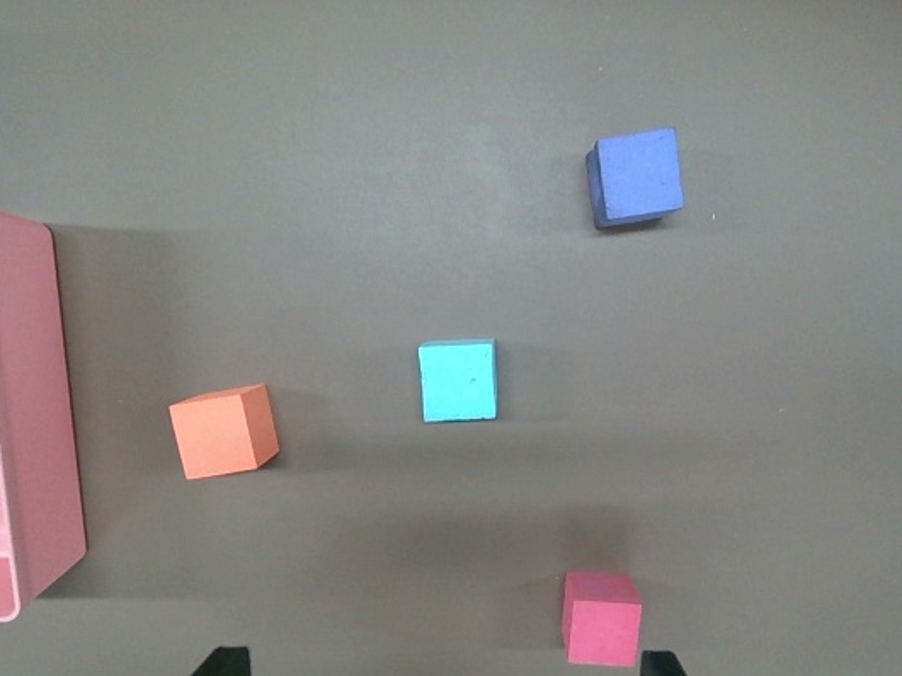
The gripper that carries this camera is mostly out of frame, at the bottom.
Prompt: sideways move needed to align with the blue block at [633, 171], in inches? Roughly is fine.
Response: It comes to 5 in right.

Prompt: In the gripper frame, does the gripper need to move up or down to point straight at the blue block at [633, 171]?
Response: It's up in the gripper's frame.

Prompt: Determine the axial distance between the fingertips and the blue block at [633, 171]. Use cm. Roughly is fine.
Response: Looks like 34 cm.

